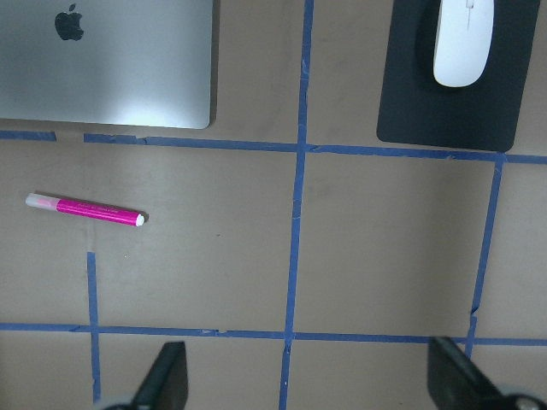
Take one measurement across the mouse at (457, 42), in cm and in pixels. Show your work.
Actual size ~ 6.0 cm
Endpoints: (435, 40), (489, 45)
Size in the image = sqrt((489 - 435)**2 + (45 - 40)**2) = 54 px
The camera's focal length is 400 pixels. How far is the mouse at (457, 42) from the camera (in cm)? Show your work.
Distance from the camera = focal length * actual size / size in the image = 400 * 6.0 / 54 = 44.4 cm
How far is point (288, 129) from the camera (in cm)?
45.7
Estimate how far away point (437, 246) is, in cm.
49.2
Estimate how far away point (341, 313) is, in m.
0.506
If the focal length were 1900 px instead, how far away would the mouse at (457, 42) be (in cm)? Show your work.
Distance from the camera = focal length * actual size / size in the image = 1900 * 6.0 / 54 = 211.1 cm
